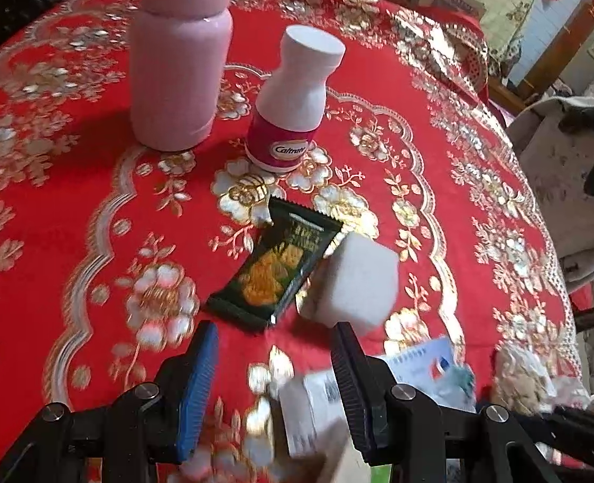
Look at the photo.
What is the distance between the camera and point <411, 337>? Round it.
~0.22 metres
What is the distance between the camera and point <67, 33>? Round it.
~0.28 metres
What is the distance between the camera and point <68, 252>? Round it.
~0.17 metres
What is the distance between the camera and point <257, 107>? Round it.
~0.21 metres
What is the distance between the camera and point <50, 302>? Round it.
~0.15 metres
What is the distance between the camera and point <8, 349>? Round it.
~0.12 metres
